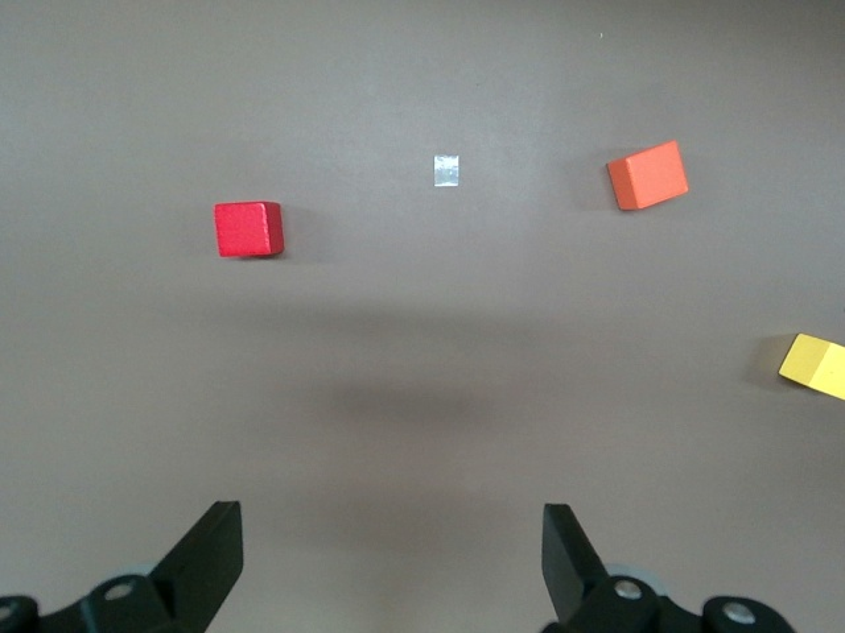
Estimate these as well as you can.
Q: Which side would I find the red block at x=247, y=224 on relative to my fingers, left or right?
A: Left
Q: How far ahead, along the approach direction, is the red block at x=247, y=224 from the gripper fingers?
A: ~321 millimetres
